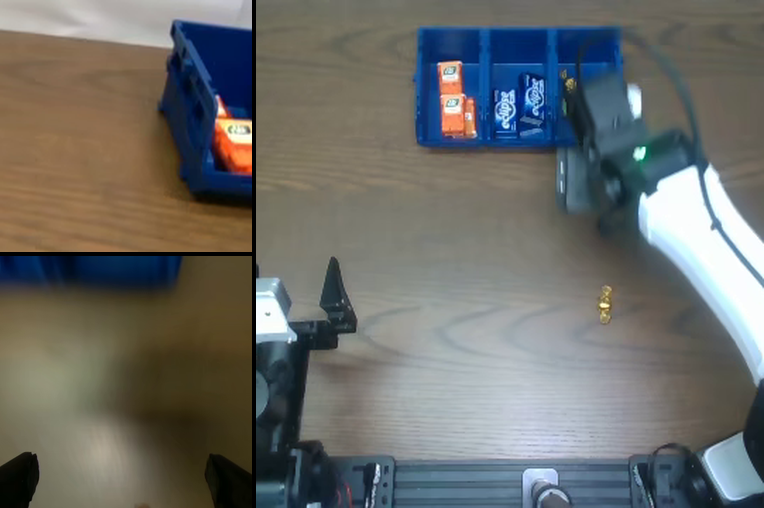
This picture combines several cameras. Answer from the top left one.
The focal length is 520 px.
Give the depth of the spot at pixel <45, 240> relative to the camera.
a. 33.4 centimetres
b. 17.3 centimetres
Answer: a.
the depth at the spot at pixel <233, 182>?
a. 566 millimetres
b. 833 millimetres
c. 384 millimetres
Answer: c.
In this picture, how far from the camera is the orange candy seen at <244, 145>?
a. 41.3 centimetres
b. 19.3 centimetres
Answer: a.
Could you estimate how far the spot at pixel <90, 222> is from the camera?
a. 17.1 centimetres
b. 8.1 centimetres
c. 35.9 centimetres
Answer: c.
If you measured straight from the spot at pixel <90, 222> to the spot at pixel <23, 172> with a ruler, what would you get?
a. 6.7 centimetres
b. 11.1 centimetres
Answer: a.
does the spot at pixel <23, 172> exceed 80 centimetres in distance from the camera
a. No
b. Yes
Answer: a.
